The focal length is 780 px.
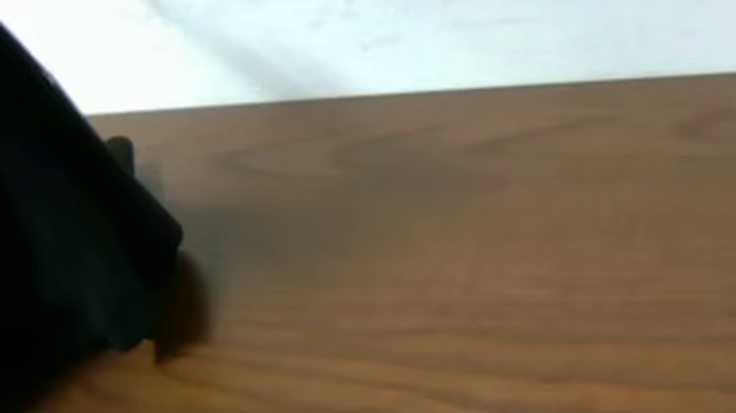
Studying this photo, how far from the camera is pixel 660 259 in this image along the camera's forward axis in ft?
1.246

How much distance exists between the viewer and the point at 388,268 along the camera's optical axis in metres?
0.427

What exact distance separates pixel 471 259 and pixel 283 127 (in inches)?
10.12

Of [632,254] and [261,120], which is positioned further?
[261,120]

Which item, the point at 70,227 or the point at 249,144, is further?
the point at 249,144

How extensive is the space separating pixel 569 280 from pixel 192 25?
0.423 metres

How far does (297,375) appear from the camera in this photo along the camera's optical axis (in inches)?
14.46

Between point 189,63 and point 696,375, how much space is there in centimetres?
51.8

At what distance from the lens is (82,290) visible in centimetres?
38.6

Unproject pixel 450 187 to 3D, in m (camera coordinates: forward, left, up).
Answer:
(0.492, -0.053, 0.012)

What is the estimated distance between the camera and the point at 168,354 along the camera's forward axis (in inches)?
15.92

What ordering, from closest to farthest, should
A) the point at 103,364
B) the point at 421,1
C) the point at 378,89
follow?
the point at 103,364 → the point at 421,1 → the point at 378,89

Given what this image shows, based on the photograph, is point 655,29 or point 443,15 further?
point 443,15

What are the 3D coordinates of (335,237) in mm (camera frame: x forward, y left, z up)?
(467, 17, -19)

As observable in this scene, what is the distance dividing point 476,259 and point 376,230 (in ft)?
0.240

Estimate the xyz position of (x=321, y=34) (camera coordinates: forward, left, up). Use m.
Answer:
(0.646, 0.034, 0.135)

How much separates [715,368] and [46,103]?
0.307 meters

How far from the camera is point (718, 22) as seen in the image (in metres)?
0.544

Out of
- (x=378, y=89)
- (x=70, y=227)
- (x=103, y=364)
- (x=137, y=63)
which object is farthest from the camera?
(x=137, y=63)

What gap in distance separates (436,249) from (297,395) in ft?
0.399

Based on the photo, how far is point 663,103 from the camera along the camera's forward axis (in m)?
0.530

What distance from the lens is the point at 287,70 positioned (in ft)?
2.204

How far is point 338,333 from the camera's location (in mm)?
388
